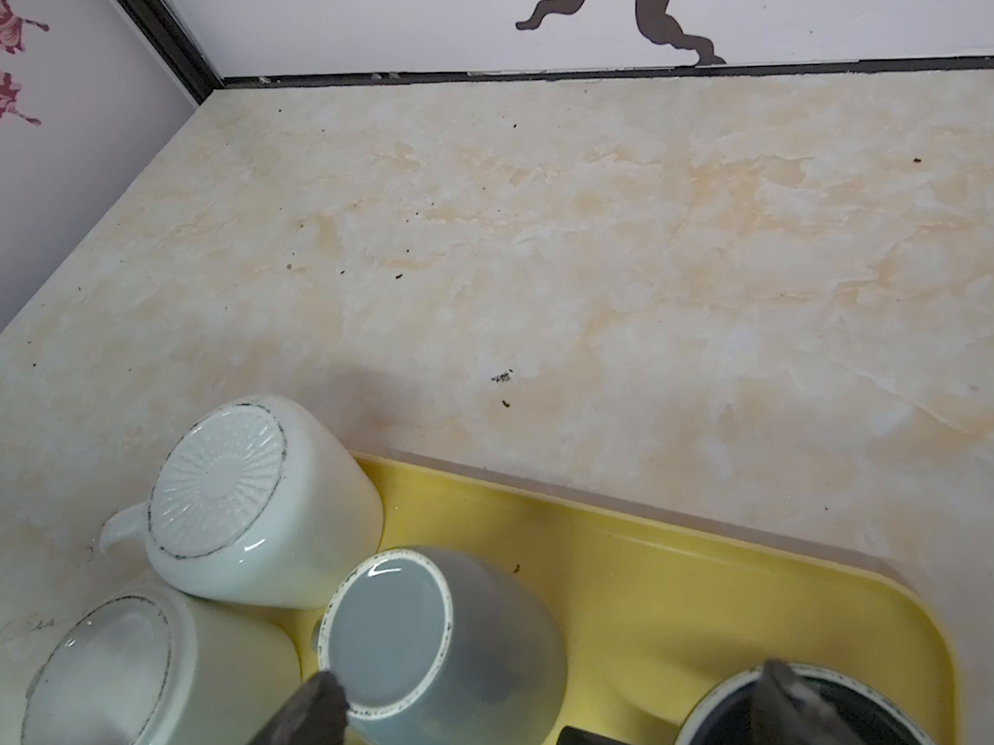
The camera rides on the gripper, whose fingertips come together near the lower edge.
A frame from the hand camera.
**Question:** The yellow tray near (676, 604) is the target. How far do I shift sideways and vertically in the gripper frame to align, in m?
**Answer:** right: 0.060 m; down: 0.130 m

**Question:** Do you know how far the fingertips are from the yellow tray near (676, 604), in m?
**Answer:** approximately 0.201 m

